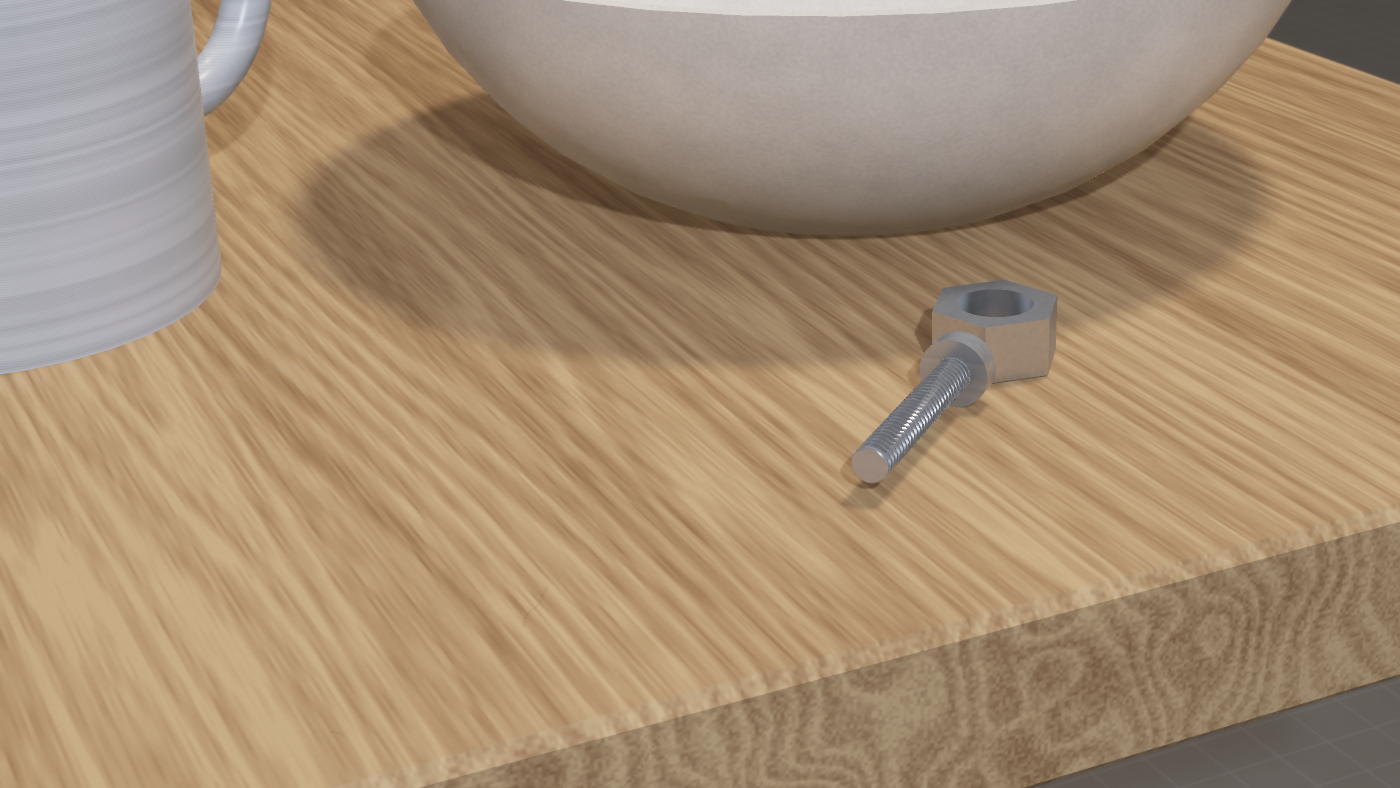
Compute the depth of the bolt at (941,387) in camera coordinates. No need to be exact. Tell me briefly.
I'd say 37 centimetres.

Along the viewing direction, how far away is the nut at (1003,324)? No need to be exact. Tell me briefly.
About 39 centimetres from the camera.

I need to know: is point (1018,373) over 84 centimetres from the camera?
no

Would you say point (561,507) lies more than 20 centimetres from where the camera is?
yes

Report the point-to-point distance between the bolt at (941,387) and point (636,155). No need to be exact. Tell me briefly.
Roughly 9 centimetres.

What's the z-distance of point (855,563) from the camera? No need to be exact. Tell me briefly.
The camera is 33 centimetres from point (855,563).

